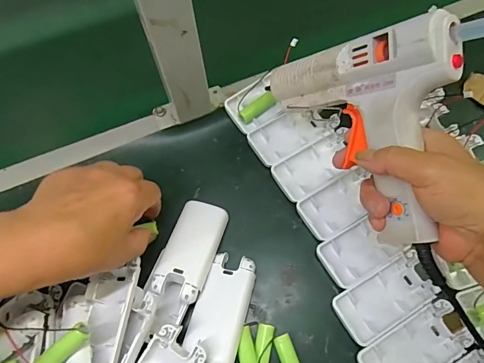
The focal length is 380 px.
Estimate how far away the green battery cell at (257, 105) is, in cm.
41.5
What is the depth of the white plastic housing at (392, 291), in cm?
33.7
